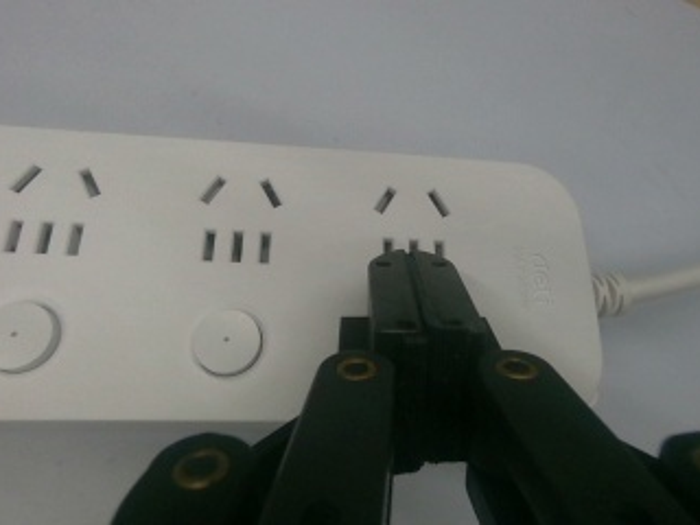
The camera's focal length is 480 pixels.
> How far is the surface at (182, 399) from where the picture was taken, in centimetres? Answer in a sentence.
I'd say 9.6 centimeters.
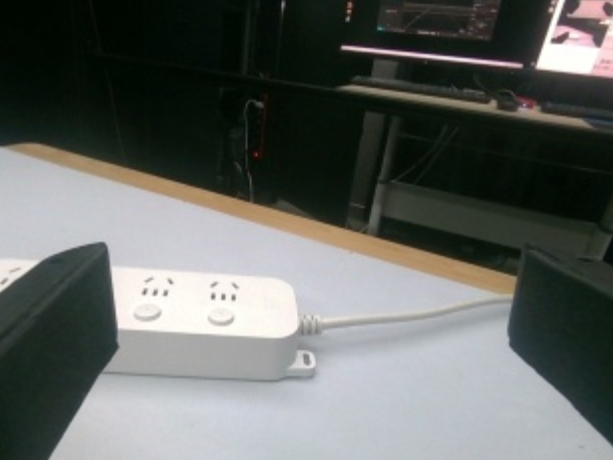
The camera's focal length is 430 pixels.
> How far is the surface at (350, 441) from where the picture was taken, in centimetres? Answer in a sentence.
I'd say 21.8 centimeters.
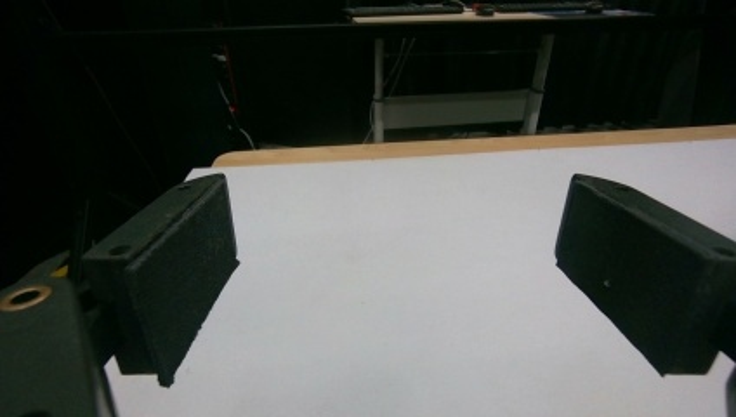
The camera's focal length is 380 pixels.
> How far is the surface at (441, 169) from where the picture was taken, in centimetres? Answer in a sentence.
I'd say 41.2 centimeters.
